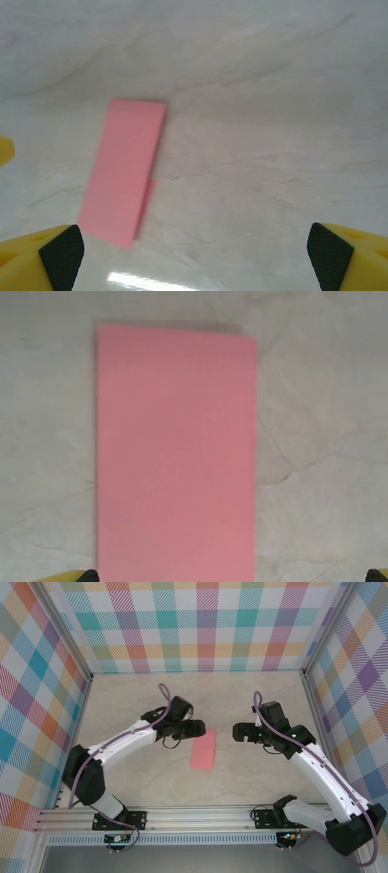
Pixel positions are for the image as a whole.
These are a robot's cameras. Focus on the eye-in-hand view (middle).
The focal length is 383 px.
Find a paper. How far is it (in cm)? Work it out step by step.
Pixel: (176, 492)
Edge pixels: (96, 493), (254, 493)
Apparent size = 254 - 96 = 158 px
Actual size ≈ 10.2 cm
Depth = focal length × actual size / apparent size = 383 × 10.2 / 158 = 24.7 cm
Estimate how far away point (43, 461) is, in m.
0.201
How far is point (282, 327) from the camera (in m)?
0.265
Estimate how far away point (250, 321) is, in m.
0.254
